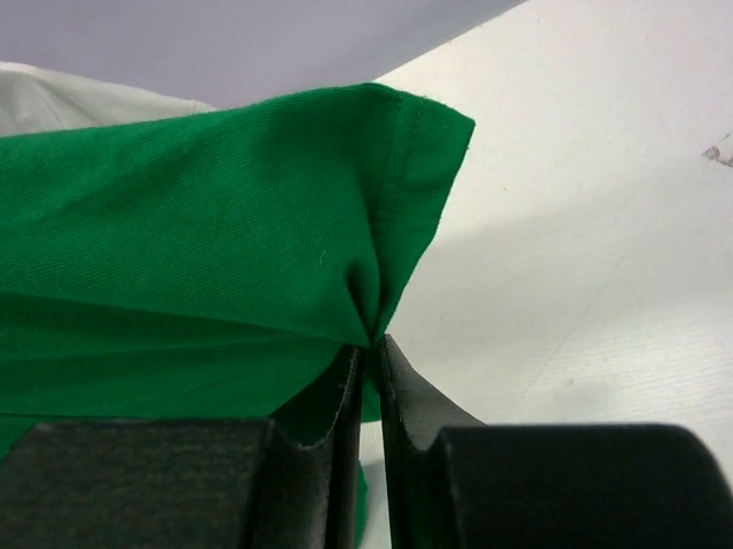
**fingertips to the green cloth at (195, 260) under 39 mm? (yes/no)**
no

